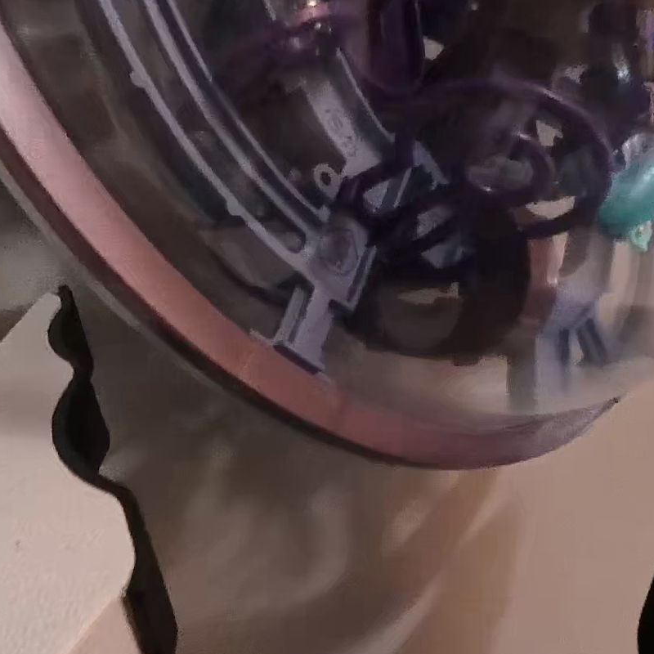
How far does the camera sit from the spot at pixel (x=576, y=382)?
3.7 in
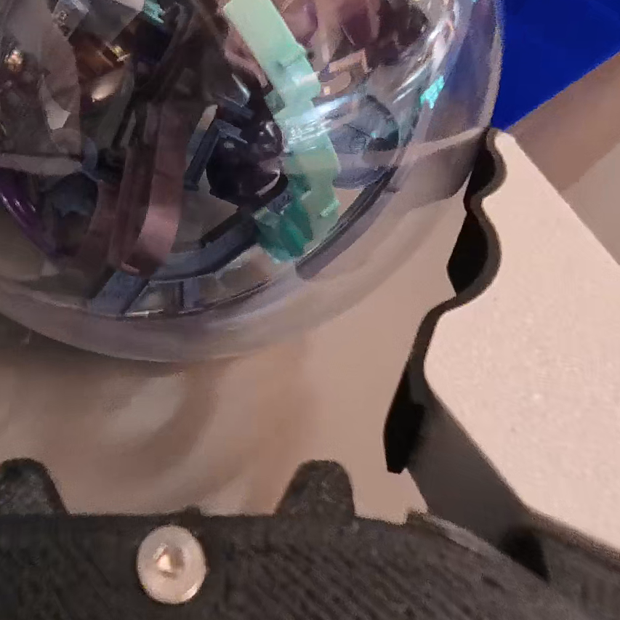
How far does the camera sit from the spot at pixel (x=218, y=12)?
3.4 in
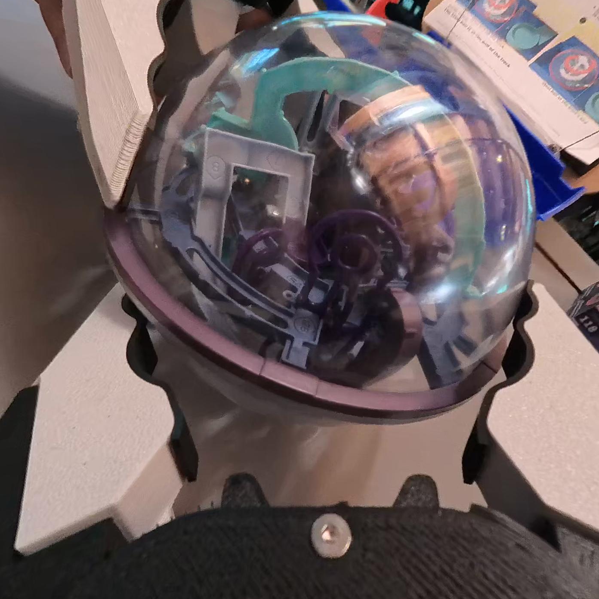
How far does the camera sit from the spot at pixel (x=162, y=351)?
7.1 in
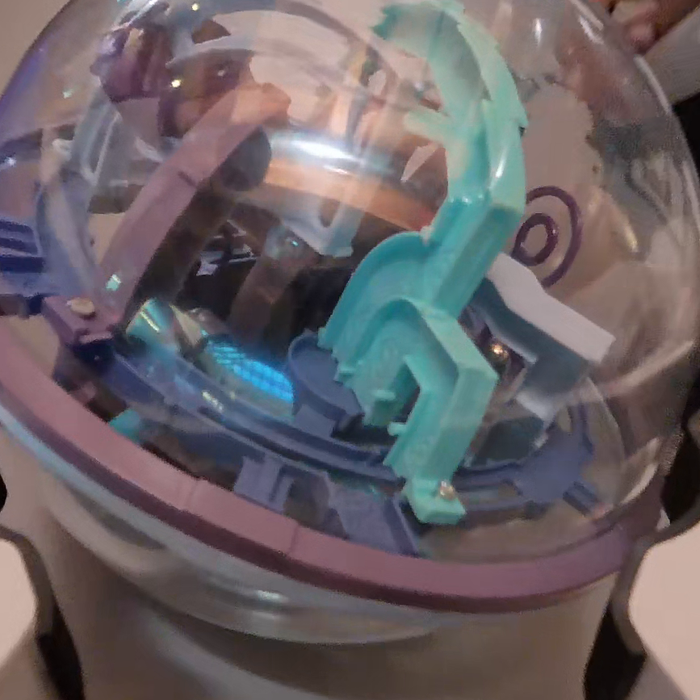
How far does the camera sit from the spot at pixel (x=357, y=655)?
7.2 in
